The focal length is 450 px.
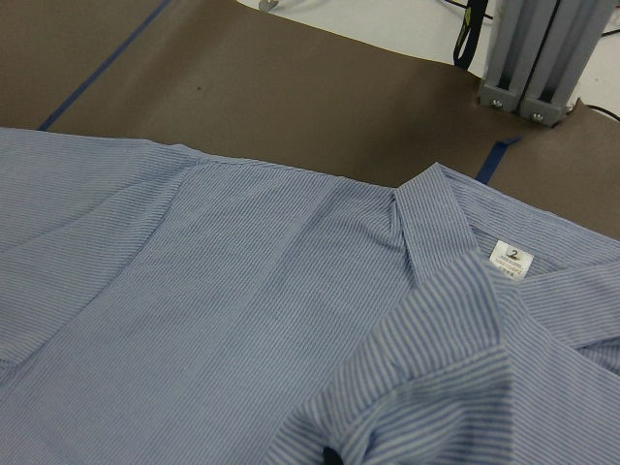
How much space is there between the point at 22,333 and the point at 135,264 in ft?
0.322

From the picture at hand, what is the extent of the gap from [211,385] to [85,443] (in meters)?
0.093

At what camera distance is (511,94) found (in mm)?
347

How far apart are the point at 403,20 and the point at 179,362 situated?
1.648 ft

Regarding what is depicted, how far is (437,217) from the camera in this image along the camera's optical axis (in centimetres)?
33.0

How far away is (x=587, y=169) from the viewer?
33.8cm

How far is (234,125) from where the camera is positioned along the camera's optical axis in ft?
1.353

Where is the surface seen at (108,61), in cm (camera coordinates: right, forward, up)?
(-21.6, 47.8, 18.1)

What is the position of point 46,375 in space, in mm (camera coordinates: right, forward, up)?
(-196, 330, -107)

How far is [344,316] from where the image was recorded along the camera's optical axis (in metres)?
0.314

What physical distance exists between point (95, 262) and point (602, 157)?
40.8 centimetres

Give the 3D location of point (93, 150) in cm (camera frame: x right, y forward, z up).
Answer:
(-20.5, 42.2, 7.6)

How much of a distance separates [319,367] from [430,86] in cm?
25.8

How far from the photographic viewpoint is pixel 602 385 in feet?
0.888

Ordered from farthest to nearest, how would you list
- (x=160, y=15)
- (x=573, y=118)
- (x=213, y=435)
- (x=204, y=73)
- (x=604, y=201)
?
(x=160, y=15), (x=204, y=73), (x=573, y=118), (x=604, y=201), (x=213, y=435)

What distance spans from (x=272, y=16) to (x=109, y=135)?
20.6 cm

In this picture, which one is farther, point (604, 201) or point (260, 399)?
point (604, 201)

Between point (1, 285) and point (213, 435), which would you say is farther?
point (1, 285)

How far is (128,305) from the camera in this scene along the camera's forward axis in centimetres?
34.5

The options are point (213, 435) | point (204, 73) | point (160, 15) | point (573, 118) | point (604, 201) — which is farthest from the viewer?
point (160, 15)

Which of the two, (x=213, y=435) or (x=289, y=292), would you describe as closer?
(x=213, y=435)

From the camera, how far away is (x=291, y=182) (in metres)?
0.372

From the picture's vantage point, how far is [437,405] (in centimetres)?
26.6
